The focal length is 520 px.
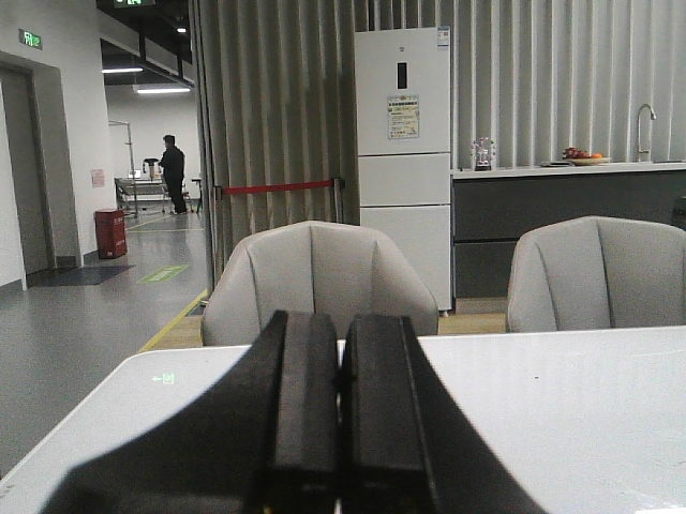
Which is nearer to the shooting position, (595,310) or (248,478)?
(248,478)

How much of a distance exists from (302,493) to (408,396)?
0.024 metres

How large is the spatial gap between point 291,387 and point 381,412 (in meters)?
0.017

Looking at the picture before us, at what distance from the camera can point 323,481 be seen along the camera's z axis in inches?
2.85

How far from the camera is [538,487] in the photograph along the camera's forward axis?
0.494m

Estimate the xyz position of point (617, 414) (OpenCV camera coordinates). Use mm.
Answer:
(320, 213, 620)

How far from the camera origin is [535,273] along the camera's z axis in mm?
1074

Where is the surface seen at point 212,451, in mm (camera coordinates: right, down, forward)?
(-17, 29, 70)

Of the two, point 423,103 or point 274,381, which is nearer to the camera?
point 274,381

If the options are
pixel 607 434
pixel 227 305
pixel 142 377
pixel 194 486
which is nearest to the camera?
pixel 194 486

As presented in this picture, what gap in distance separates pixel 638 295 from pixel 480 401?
0.599 metres

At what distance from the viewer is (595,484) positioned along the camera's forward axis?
0.493m

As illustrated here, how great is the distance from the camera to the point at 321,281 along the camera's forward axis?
1203mm

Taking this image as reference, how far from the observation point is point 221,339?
1048 mm

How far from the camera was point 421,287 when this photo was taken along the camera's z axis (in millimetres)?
1121

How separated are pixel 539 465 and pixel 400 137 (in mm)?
2879

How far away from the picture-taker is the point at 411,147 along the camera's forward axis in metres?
3.287

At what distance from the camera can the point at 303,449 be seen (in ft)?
0.250

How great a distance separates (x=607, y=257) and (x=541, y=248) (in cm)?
14.2

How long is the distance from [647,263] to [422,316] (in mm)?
470

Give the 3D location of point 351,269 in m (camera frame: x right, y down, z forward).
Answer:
(0.016, 0.082, 1.190)

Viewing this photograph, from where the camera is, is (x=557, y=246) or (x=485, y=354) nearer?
(x=485, y=354)

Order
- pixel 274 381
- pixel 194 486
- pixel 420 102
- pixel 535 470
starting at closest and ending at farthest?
1. pixel 194 486
2. pixel 274 381
3. pixel 535 470
4. pixel 420 102
